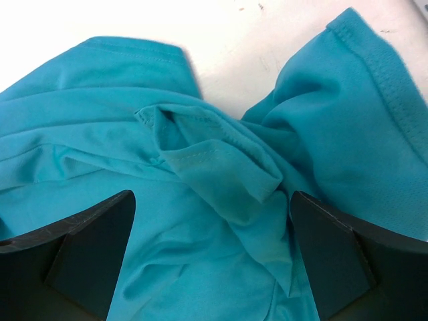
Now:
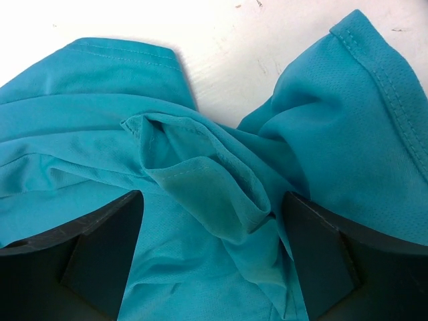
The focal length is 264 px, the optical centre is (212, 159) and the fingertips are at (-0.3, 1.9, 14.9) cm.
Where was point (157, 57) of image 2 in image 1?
[166, 54]
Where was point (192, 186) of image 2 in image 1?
[202, 169]
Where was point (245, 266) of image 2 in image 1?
[251, 246]
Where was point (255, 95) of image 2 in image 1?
[257, 90]
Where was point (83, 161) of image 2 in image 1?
[96, 150]
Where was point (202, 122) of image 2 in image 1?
[212, 109]
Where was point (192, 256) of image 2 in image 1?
[200, 238]
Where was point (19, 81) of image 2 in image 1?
[34, 77]
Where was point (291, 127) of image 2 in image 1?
[295, 111]
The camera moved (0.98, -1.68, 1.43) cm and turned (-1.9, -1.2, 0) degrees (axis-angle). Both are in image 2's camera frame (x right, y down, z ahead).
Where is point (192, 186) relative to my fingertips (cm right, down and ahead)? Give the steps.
In image 1: (202, 169)
Lens distortion: small
Corrected for the turn = (202, 169) rotated by (1.9, 1.2, 0) degrees = (208, 160)
Shift in y = 160 - 186 = -26 px
Pixels from centre = 160 - 159 = 1 px
Depth = (focal length · move down - pixels from centre · move ahead) / shift = (264 · (-1.68) - 1 · 1.43) / (-26) = (-443.52 - 1.43) / (-26) = -444.95 / (-26) = 17.1 cm
Right of the camera = (x - centre x) · depth / focal length = (192 - 212) · 17.1 / 264 = -1.3 cm
Down from the camera = (y - centre y) · depth / focal length = (186 - 159) · 17.1 / 264 = 1.7 cm
From the fingertips = (right, down, depth) - fingertips = (-1.3, 1.7, 17.1) - (-0.3, 1.9, 14.9) = (-1.0, -0.2, 2.2) cm
If I closed now, would that point be between the fingertips? maybe
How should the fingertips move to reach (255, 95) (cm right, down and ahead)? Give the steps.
In image 1: (257, 90)
Lens distortion: small
Corrected for the turn = (257, 90) rotated by (1.9, 1.2, 0) degrees = (263, 80)
Shift in y = 80 - 95 = -15 px
Pixels from centre = 80 - 159 = -79 px
Depth = (focal length · move down - pixels from centre · move ahead) / shift = (264 · (-1.68) - (-79) · 1.43) / (-15) = (-443.52 - (-112.97)) / (-15) = -330.55 / (-15) = 22.0 cm
Right of the camera = (x - centre x) · depth / focal length = (255 - 212) · 22.0 / 264 = 3.6 cm
Down from the camera = (y - centre y) · depth / focal length = (95 - 159) · 22.0 / 264 = -5.3 cm
From the fingertips = (right, down, depth) - fingertips = (3.6, -5.3, 22.0) - (-0.3, 1.9, 14.9) = (3.9, -7.2, 7.1) cm
If I closed now, would that point be between the fingertips? no
